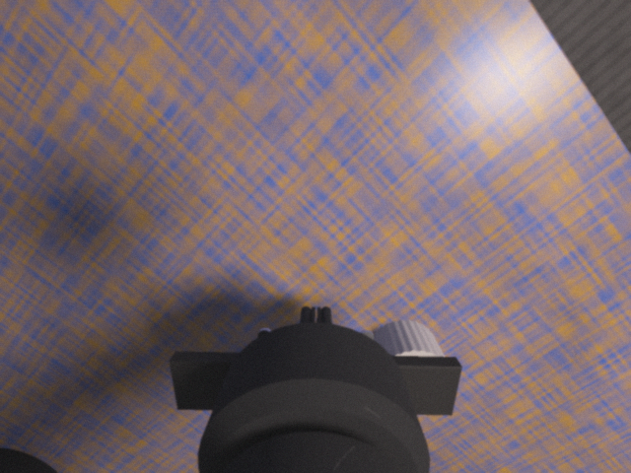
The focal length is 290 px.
Q1. Along the gripper's forward direction, how far do the fingertips have left to point (329, 50)?
Options: 2.1 in | 1.5 in | 1.0 in
A1. 1.0 in

Q2. To get point (539, 435) straight ahead of the gripper, up or down in its camera view?
Options: down | up
A2. down

Q3. Is it an upward or downward move in the gripper's image to point at point (199, 145)?
Options: down | up
A3. up

Q4. how far left or right do the fingers have to go to be in line with point (539, 435)
Options: right: 6.3 in | left: 6.3 in
A4. right: 6.3 in

Q5. With respect to the gripper, is point (199, 145) located on the left or on the right?
Options: left | right
A5. left

Q6. how much to move the arm left or right and up or down so it lines up with point (329, 50)
Options: right: 0.2 in, up: 4.9 in | right: 0.2 in, down: 4.9 in
A6. right: 0.2 in, up: 4.9 in

